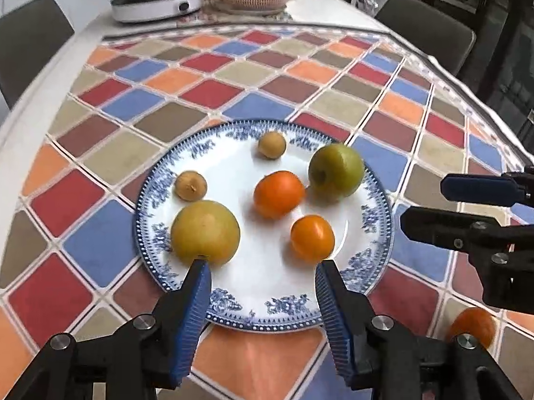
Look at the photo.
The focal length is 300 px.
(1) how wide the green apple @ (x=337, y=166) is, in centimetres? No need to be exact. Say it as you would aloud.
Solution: Five centimetres.
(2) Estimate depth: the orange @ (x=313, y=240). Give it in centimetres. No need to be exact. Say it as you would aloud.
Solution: Twenty centimetres.
